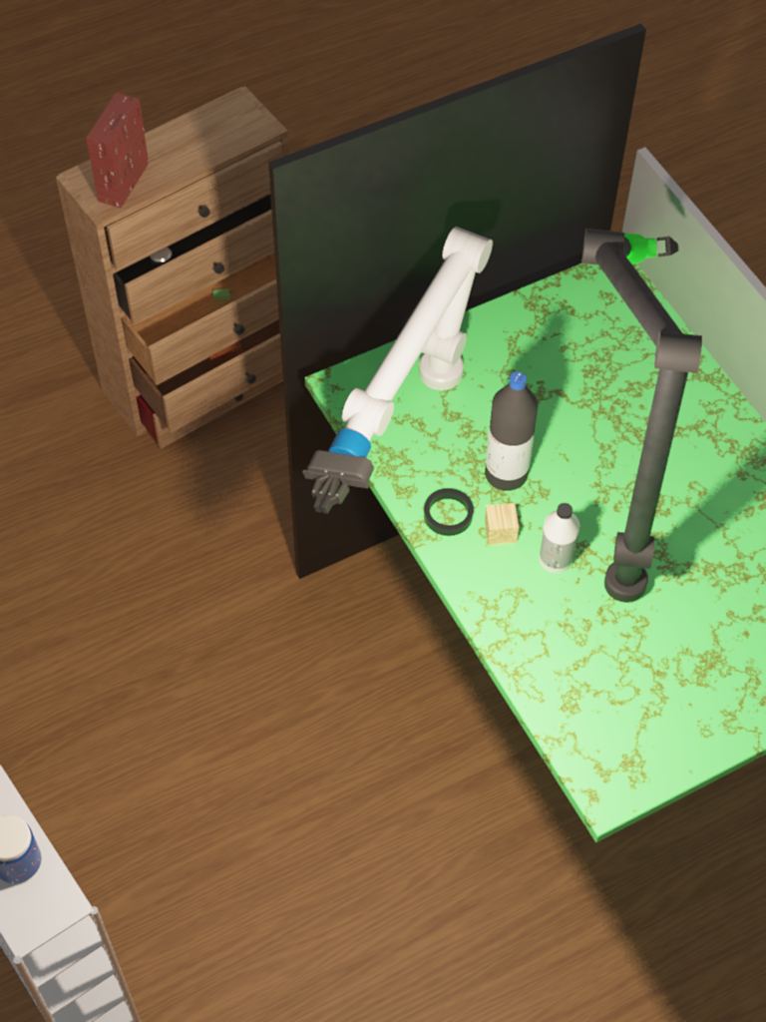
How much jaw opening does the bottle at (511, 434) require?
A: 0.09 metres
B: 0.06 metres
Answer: A
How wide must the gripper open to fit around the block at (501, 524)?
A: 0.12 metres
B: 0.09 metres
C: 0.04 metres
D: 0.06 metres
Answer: D
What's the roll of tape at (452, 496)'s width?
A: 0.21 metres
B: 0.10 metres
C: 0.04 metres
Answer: B
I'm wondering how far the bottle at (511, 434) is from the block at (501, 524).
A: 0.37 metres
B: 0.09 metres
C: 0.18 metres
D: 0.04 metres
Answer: C
